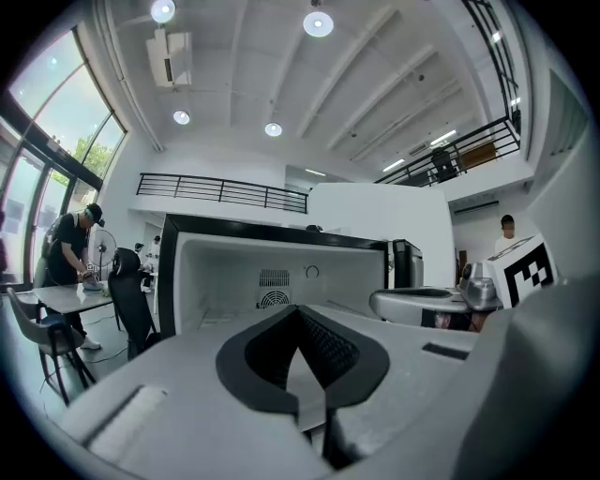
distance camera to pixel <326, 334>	7.1 cm
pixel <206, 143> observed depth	380.2 cm
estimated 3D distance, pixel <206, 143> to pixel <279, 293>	572.0 cm
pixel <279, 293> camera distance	38.1 cm
